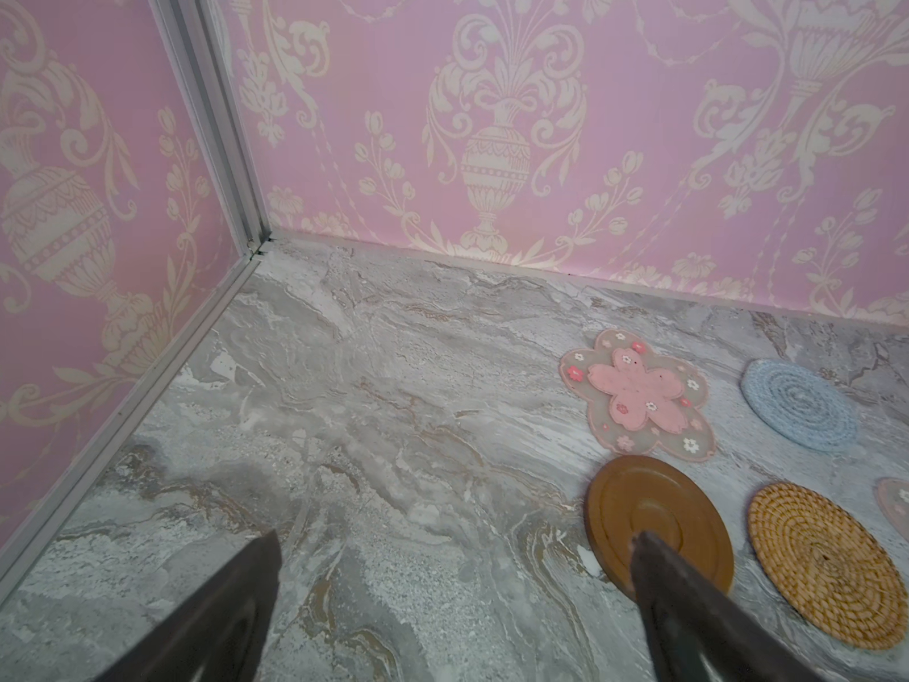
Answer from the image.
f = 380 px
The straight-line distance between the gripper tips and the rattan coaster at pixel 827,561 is three hundred seventy-one millimetres.
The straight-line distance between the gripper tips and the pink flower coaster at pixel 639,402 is three hundred forty-five millimetres.
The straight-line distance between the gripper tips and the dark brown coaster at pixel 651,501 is two hundred eighty-one millimetres.
